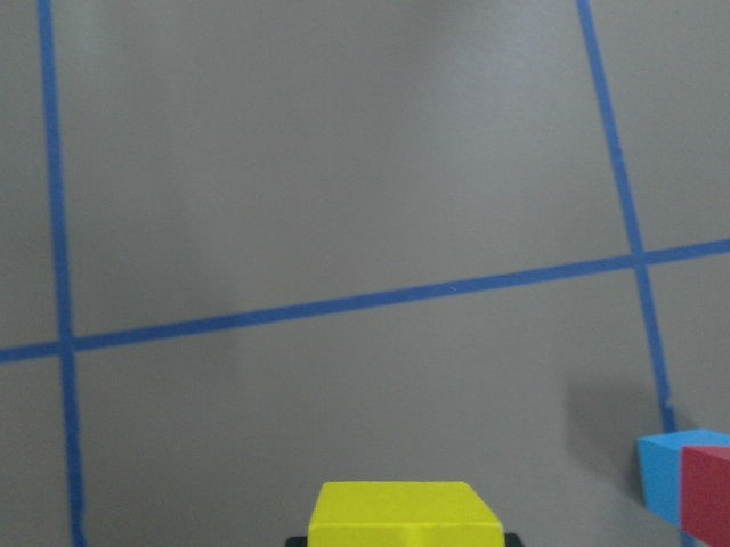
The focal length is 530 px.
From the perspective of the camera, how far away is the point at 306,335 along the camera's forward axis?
365mm

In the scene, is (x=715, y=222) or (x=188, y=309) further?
(x=715, y=222)

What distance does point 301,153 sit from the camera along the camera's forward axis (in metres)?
0.378

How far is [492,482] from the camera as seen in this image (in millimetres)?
361

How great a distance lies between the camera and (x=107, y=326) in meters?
0.359

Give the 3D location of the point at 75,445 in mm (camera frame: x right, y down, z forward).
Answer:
(-191, 112, 349)

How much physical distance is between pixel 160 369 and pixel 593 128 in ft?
1.162

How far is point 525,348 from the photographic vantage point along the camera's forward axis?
372 millimetres

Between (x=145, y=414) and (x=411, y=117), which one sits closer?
(x=145, y=414)

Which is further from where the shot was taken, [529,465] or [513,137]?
[513,137]

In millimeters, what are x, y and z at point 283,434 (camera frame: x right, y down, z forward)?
(-55, 107, 357)

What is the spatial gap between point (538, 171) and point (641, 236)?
8.8cm

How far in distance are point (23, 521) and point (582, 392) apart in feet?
1.260

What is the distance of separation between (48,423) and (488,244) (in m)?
0.323

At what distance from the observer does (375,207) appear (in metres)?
0.377

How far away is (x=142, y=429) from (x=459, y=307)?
23.0 cm

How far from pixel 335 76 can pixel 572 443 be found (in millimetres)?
310

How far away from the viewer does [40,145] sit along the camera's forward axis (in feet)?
1.211

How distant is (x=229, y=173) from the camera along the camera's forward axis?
0.374 m

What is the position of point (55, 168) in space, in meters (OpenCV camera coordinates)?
(-0.216, -0.075, 0.368)

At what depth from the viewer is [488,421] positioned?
1.199 ft
